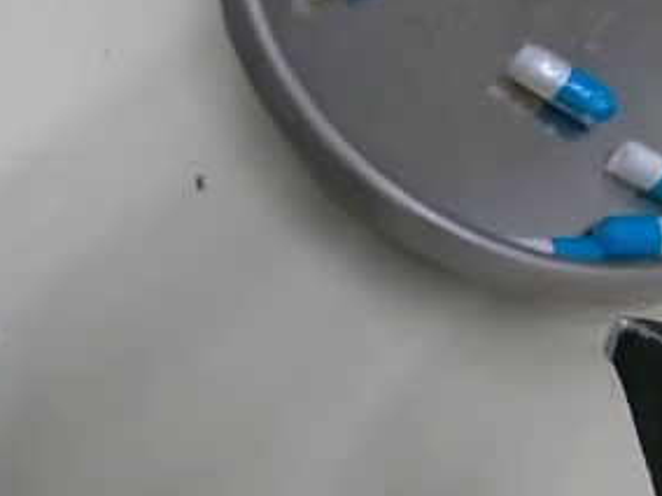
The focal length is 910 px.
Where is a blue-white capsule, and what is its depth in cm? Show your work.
Location: (544, 73)
Endpoints: (515, 54), (611, 116)
Size in pixels = √((611 - 515)² + (116 - 54)²) = 114 px
Real size ≈ 2.1 cm
Depth = focal length · real size / size in pixels = 910 · 2.1 / 114 = 16.8 cm
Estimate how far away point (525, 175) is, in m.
0.161
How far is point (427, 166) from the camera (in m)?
0.158
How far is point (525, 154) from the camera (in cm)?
16.3
